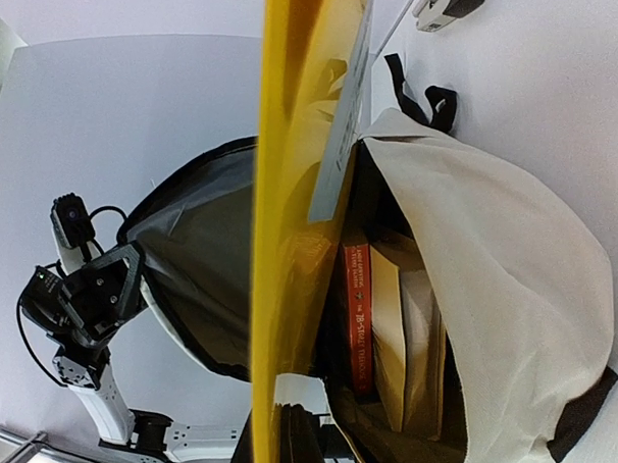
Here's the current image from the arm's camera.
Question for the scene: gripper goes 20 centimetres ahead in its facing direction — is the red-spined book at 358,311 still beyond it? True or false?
False
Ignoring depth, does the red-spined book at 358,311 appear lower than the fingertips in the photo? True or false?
False
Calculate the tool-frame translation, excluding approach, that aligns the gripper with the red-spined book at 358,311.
44 millimetres to the right; 47 millimetres down
